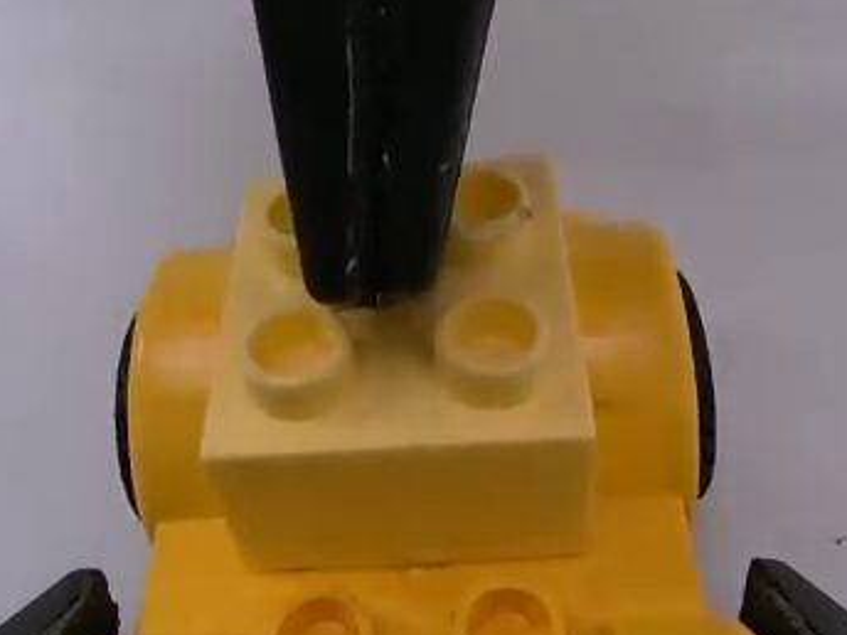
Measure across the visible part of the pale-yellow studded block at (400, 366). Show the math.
True size ≈ 3.3 cm
Edges: (214, 380), (582, 353)
Apparent size = √((582 - 214)² + (380 - 353)²) = 369 px
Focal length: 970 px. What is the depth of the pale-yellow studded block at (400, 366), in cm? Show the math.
Depth = focal length · true size / apparent size = 970 · 3.3 / 369 = 8.7 cm
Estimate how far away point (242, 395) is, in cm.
8.6
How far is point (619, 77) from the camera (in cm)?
17.5
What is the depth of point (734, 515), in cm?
11.3
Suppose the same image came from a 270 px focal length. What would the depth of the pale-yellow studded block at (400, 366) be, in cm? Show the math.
Depth = focal length · true size / apparent size = 270 · 3.3 / 369 = 2.4 cm
